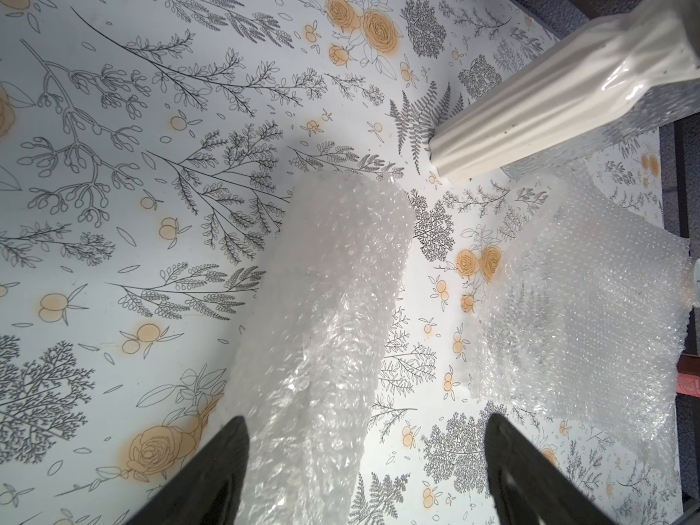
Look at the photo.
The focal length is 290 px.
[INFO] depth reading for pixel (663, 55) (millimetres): 149
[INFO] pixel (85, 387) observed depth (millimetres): 174
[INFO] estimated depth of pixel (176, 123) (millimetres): 203
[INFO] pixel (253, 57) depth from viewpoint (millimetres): 228
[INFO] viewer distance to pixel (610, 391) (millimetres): 411
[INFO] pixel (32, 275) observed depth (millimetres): 168
